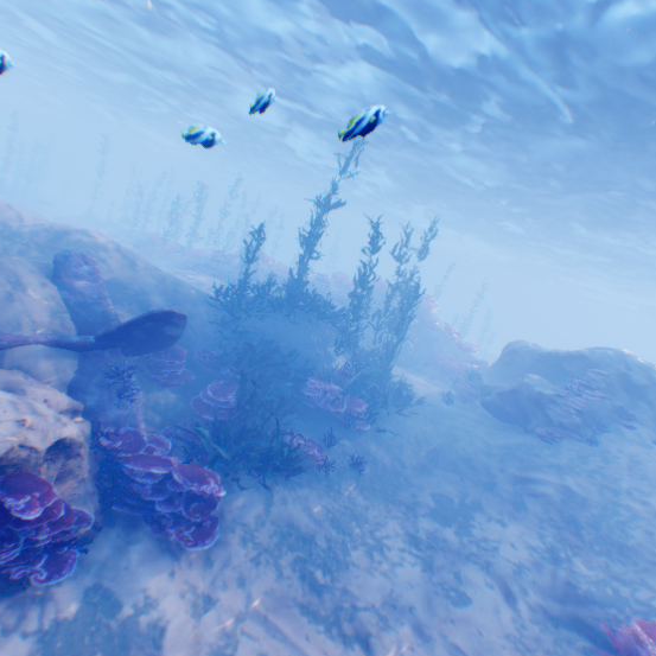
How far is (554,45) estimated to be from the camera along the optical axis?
36.0 feet

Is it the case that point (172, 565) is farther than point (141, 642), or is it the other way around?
point (172, 565)

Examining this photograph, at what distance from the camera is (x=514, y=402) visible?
1384 cm

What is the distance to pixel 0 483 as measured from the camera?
16.8 feet

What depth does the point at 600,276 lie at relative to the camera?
4056 centimetres

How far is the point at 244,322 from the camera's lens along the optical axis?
12.9 metres

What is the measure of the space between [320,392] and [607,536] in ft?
26.3

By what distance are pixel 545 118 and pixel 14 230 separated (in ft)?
62.6

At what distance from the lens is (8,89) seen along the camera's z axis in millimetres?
57407

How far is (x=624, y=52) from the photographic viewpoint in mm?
10300

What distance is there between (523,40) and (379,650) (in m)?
16.0

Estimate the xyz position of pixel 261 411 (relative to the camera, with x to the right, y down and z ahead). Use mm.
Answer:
(-1756, 2195, 10338)

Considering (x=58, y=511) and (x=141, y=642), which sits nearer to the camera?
(x=58, y=511)

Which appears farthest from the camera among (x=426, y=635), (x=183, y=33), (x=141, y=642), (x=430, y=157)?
(x=430, y=157)

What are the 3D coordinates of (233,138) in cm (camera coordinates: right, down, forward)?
(-939, -1899, 3744)

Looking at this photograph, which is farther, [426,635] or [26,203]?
[26,203]

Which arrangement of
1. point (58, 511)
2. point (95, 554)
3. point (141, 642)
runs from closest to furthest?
point (58, 511), point (141, 642), point (95, 554)

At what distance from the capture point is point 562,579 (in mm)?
8115

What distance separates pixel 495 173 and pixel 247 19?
51.5 ft

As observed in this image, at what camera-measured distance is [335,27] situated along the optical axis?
14.0 metres

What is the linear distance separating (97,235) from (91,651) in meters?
11.0

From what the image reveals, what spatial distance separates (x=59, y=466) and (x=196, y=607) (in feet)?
10.3

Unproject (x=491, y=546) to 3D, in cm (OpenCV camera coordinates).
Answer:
(380, 502, 884)
